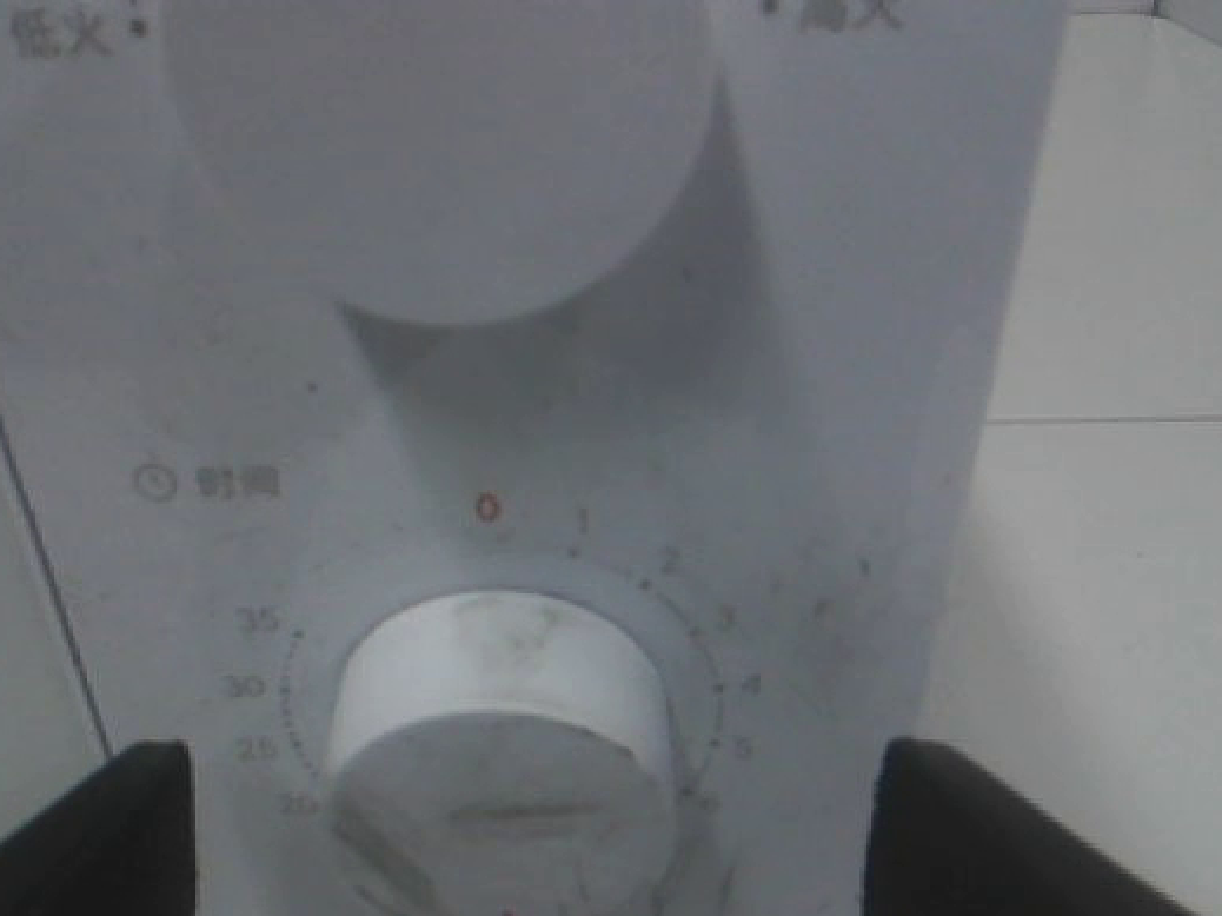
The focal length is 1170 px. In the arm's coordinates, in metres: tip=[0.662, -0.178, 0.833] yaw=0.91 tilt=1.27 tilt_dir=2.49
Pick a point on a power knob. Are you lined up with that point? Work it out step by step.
Power knob: pixel (441, 140)
Going straight down, the gripper lands at: (536, 824)
Gap right in the image ≈ -0.006 m
Gap up in the image ≈ 0.006 m
Image right, in the arm's axes = (cos(yaw), sin(yaw)) = (cos(0.91), sin(0.91)) = (0.614, 0.790)
Image up, in the arm's axes = (-sin(yaw), cos(yaw)) = (-0.790, 0.614)
Move = gap right × image right + gap up × image up = -0.006 × (0.614, 0.790) + 0.006 × (-0.790, 0.614) = (-0.008, -0.001) m
New position = tip + move = (0.662, -0.178) + (-0.008, -0.001) = (0.654, -0.179) m
Distance to move = √((-0.008)² + (-0.001)²) = 0.008 m
Lined up (within 0.02 m)? 0.008 < 0.02, so yes
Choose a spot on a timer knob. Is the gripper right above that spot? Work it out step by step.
Timer knob: pixel (502, 717)
Going straight down, the gripper lands at: (536, 824)
Gap right in the image ≈ -0.003 m
Gap up in the image ≈ 0.001 m
Image right, in the arm's axes = (cos(yaw), sin(yaw)) = (cos(0.91), sin(0.91)) = (0.614, 0.790)
Image up, in the arm's axes = (-sin(yaw), cos(yaw)) = (-0.790, 0.614)
Move = gap right × image right + gap up × image up = -0.003 × (0.614, 0.790) + 0.001 × (-0.790, 0.614) = (-0.003, -0.002) m
New position = tip + move = (0.662, -0.178) + (-0.003, -0.002) = (0.659, -0.180) m
Distance to move = √((-0.003)² + (-0.002)²) = 0.004 m
Lined up (within 0.02 m)? 0.004 < 0.02, so yes
